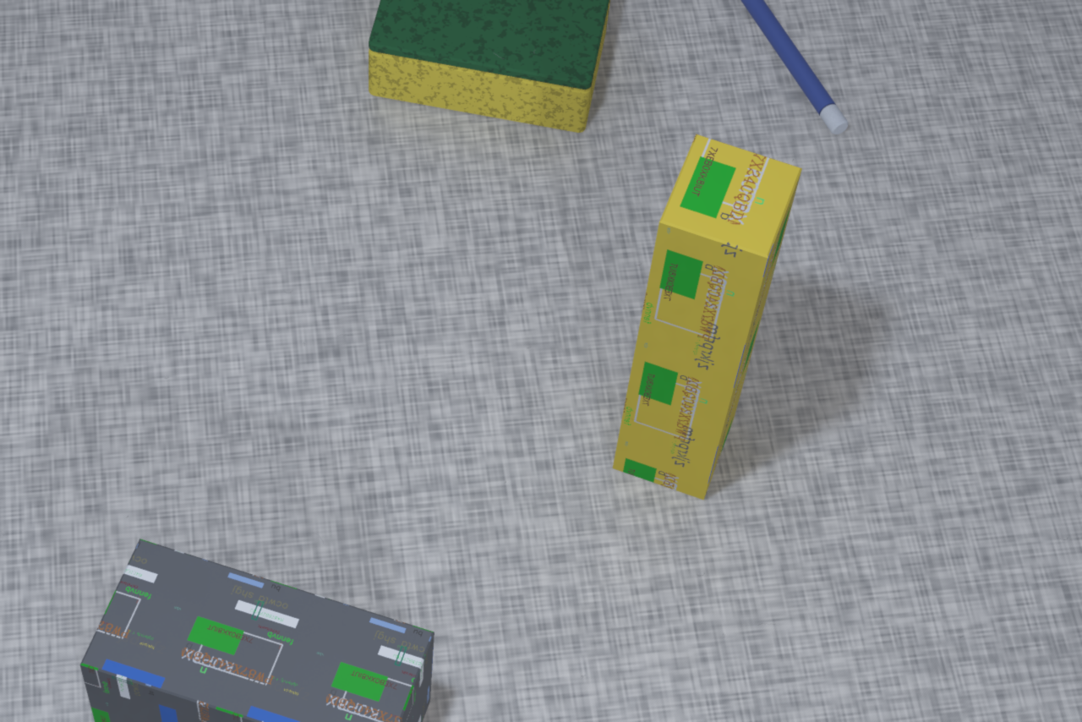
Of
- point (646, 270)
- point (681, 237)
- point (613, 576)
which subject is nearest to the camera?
point (681, 237)

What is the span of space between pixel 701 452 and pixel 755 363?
9.0 centimetres

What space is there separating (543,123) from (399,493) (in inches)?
8.76

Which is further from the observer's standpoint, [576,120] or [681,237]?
[576,120]

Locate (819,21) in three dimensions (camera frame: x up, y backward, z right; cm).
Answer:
(17.9, -115.7, 14.7)

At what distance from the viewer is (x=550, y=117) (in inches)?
43.19

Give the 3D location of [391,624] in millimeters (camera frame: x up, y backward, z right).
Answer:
(-105, -876, -60)

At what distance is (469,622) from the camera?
0.955 metres

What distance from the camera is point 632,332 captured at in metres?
1.043

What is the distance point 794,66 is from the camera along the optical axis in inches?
44.42

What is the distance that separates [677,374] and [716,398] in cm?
2.0

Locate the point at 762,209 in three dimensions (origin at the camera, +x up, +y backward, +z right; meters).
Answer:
(0.059, -0.847, 0.085)

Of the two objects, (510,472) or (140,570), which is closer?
(140,570)

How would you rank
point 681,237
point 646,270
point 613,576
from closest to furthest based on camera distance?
point 681,237 < point 613,576 < point 646,270

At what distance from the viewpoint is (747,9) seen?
115.3cm

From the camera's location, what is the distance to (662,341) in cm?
90.5

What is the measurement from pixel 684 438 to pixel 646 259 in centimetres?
13.6

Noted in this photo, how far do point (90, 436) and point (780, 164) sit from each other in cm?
34.5

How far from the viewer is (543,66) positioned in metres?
1.075

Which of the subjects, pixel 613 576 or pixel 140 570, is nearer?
pixel 140 570

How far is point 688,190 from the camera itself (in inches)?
33.43

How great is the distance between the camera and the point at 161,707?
869 mm

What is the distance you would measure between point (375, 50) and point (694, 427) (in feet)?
0.877
